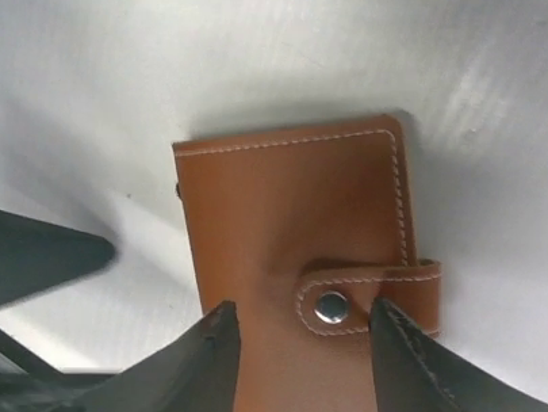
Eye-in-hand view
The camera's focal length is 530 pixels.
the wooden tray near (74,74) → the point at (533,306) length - no wooden tray visible
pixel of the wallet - (282,236)
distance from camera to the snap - 0.159 metres
